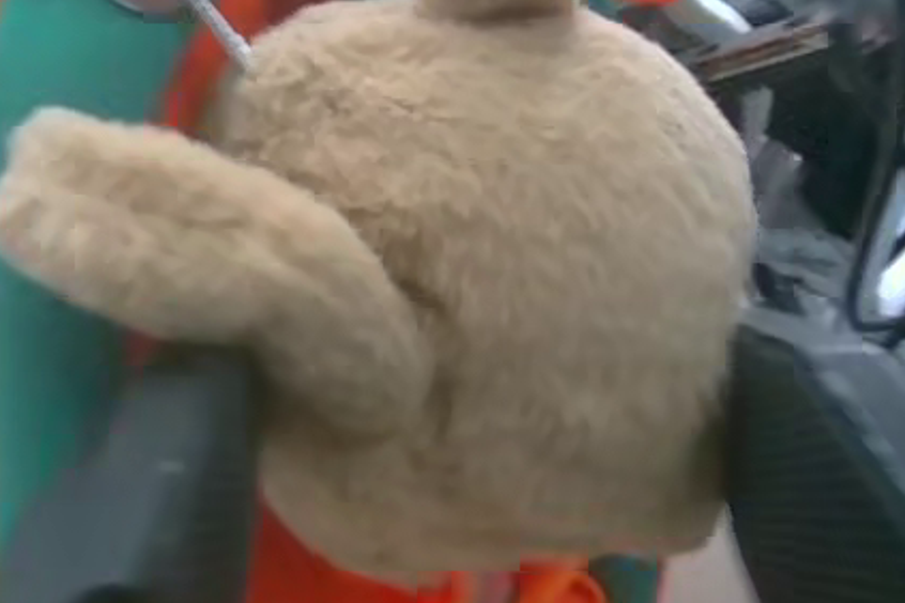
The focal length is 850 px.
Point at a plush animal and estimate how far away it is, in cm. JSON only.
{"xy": [488, 287], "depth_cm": 8.3}
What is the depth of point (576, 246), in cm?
8.3
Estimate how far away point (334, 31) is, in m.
0.096
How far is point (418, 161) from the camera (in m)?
0.087
